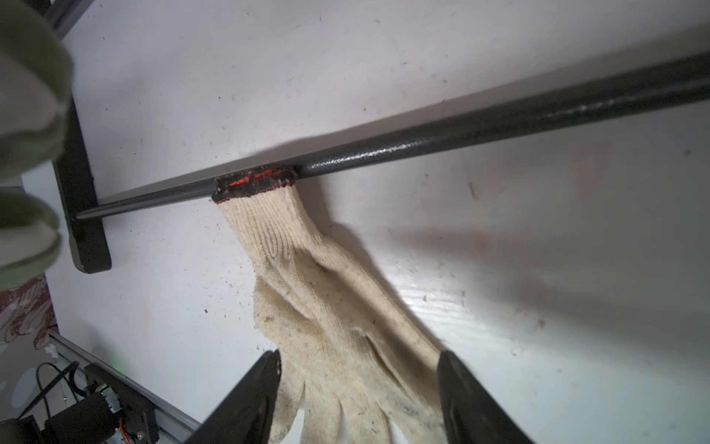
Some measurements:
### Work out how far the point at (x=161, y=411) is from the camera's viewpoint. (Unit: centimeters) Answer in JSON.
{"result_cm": 31.9}

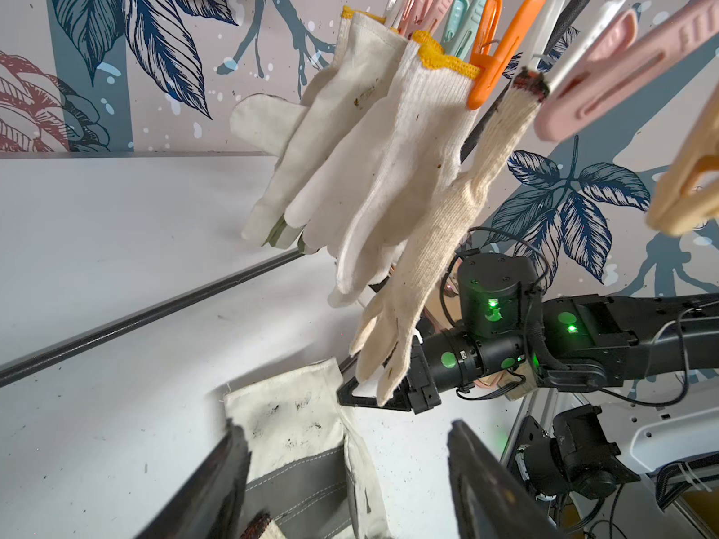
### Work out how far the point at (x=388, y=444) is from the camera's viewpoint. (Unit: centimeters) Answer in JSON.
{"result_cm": 40.7}

